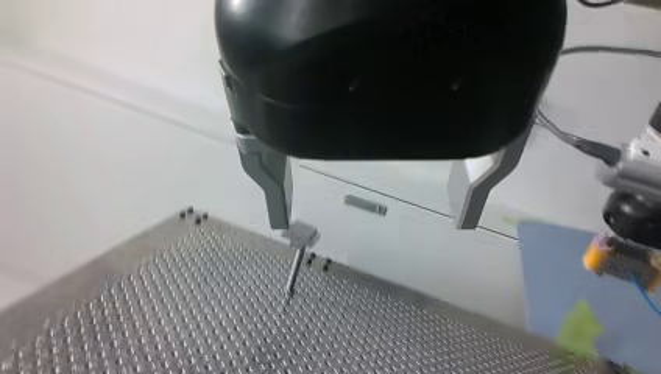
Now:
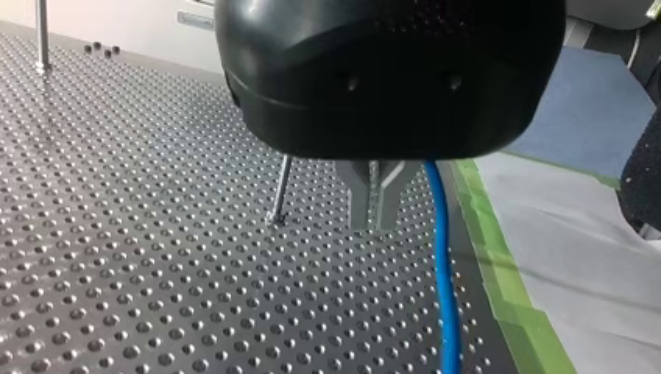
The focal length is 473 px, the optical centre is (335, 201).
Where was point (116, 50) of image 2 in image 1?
[329, 263]
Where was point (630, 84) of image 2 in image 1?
out of view
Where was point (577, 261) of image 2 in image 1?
out of view
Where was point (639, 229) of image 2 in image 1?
out of view
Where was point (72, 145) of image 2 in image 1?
out of view
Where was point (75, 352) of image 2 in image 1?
out of view
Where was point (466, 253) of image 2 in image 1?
out of view
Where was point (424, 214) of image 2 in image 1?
out of view
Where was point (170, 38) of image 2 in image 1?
[335, 215]
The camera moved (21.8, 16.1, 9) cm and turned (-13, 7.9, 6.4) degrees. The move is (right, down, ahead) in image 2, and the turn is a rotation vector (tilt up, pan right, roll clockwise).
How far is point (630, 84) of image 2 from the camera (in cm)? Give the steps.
In image 1: out of view, so can't triangulate
Depth by eye ≈ 109.5 cm
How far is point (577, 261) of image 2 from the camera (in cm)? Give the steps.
In image 1: out of view, so can't triangulate
Depth by eye ≈ 52.6 cm
